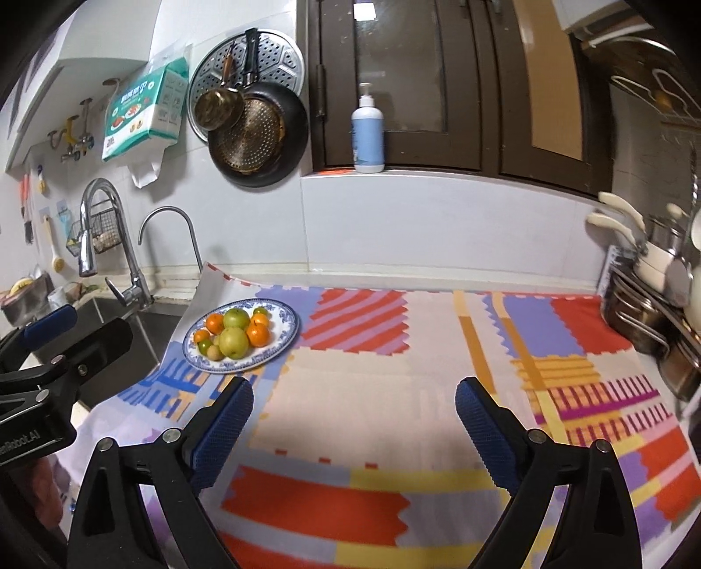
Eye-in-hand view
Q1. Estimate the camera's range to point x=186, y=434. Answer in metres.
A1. 0.067 m

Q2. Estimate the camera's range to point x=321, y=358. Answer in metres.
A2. 0.400 m

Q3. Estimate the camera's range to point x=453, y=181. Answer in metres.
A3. 0.445 m

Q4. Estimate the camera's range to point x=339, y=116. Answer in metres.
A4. 0.469 m

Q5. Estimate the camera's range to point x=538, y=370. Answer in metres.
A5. 0.341 m

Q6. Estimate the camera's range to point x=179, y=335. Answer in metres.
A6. 0.468 m

